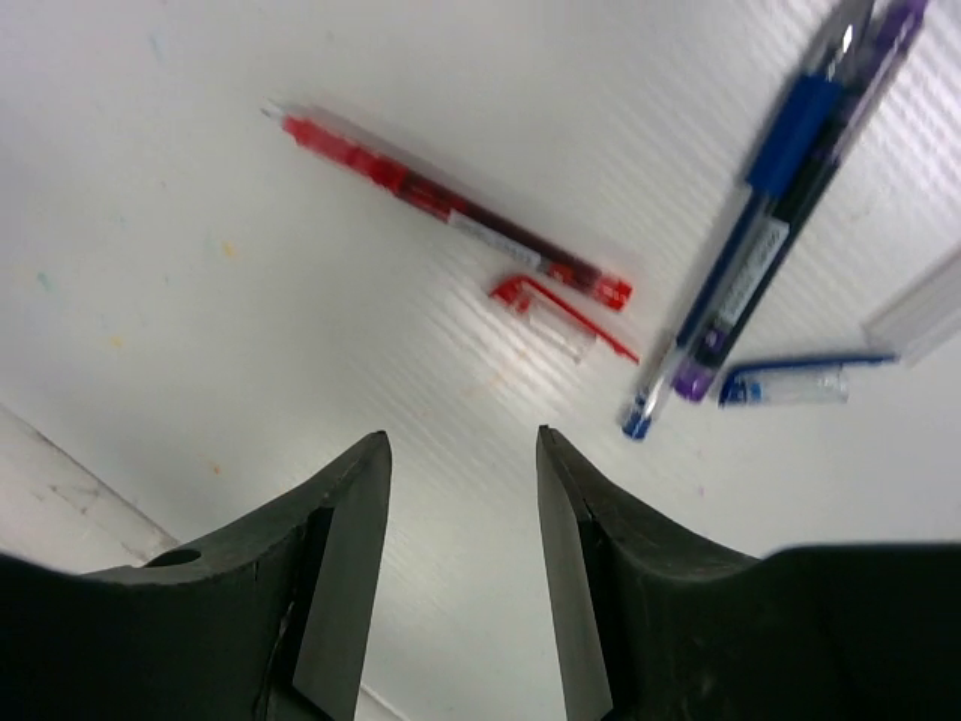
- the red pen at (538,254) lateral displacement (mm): right: 22
